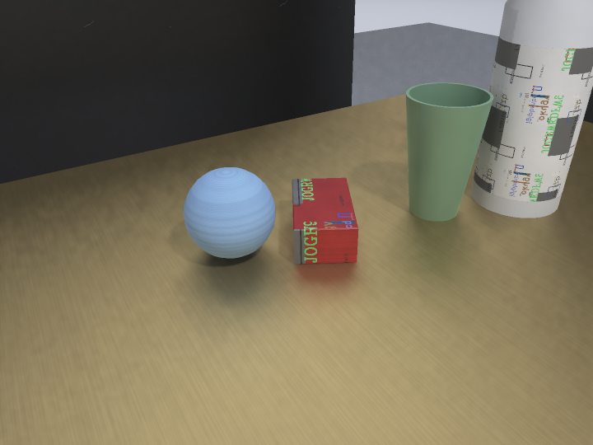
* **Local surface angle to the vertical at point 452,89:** 6 deg
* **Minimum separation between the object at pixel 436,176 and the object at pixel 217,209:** 4 inches
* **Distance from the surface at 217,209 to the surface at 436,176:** 7 inches
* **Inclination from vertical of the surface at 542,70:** 0 deg
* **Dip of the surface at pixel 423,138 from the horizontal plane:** 83 deg
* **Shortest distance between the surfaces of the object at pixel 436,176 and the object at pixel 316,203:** 2 inches
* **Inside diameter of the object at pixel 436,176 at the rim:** 2 inches
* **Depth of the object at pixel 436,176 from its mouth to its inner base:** 4 inches
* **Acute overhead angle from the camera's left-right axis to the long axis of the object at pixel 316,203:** 89 deg
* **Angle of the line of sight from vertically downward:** 59 deg
